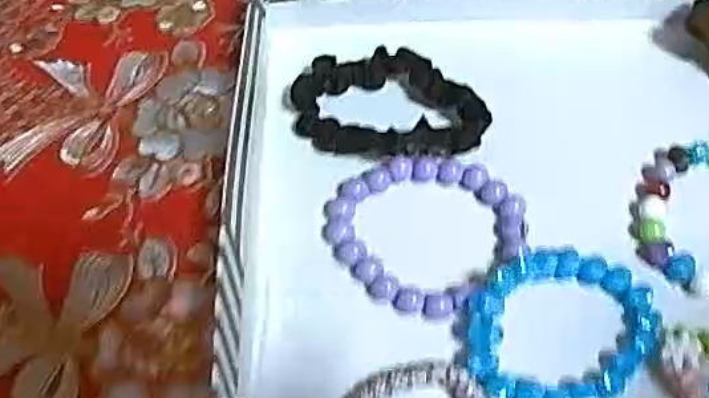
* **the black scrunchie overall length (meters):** 0.073
